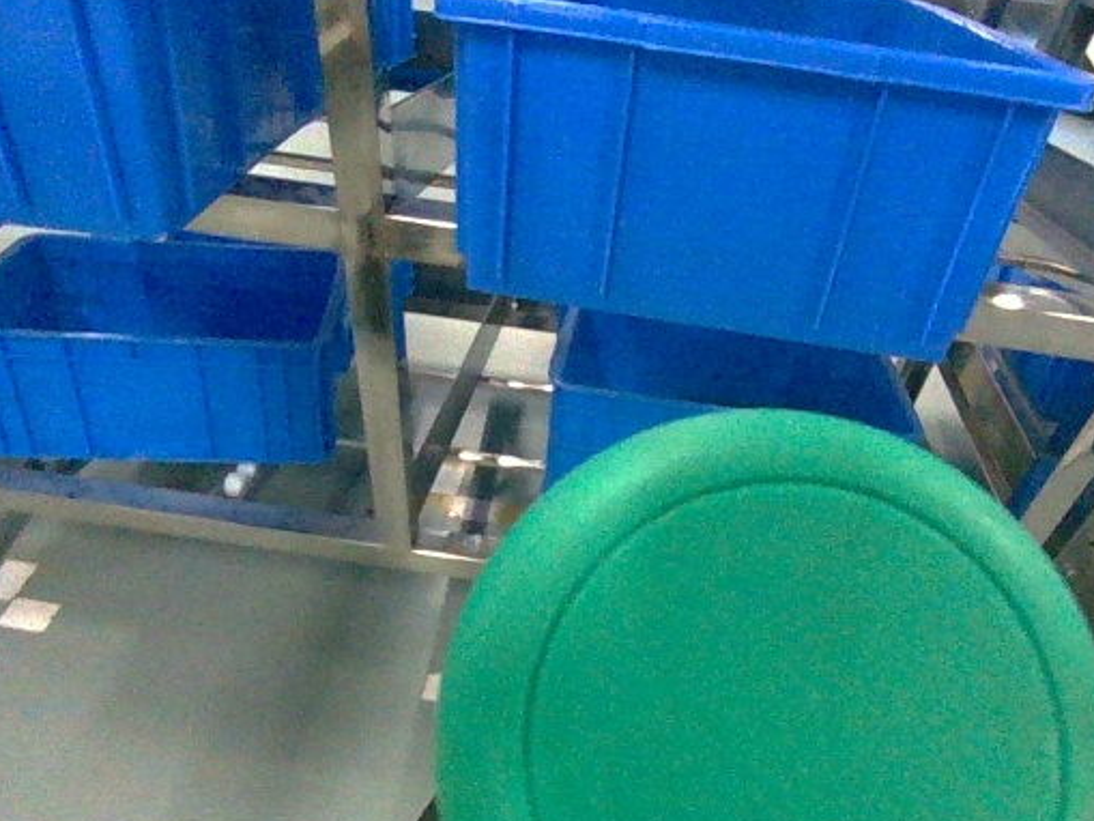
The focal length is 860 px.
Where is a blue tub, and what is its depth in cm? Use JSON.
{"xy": [781, 162], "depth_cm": 48.7}
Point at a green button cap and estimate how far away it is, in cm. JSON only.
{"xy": [781, 736], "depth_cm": 6.8}
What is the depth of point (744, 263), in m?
0.53
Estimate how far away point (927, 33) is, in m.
0.73
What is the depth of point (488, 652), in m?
0.07
